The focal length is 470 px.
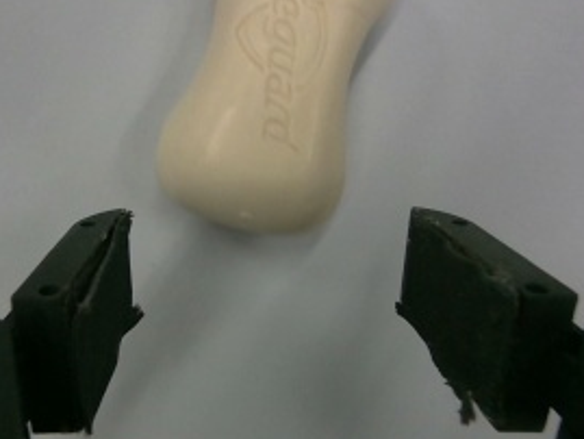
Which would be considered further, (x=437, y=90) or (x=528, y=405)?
(x=437, y=90)

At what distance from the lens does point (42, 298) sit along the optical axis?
6.2cm

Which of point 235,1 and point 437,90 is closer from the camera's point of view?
point 235,1

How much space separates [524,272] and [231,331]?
0.092m

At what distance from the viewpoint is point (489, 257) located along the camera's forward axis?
81 mm

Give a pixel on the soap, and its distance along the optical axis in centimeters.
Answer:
[281, 98], 11.5 centimeters

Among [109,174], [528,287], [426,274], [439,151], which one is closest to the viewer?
[528,287]

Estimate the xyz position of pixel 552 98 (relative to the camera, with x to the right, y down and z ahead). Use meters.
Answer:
(0.085, -0.040, 0.166)

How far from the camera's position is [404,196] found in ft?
0.516

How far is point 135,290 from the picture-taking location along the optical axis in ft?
0.462

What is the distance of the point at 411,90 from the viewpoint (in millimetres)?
157

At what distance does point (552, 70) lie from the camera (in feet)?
0.544

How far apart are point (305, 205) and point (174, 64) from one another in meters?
0.063

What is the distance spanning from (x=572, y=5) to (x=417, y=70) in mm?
58

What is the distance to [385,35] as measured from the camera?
0.155 meters

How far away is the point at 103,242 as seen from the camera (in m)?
0.081

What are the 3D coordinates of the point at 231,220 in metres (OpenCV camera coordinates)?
(-0.016, 0.000, 0.121)
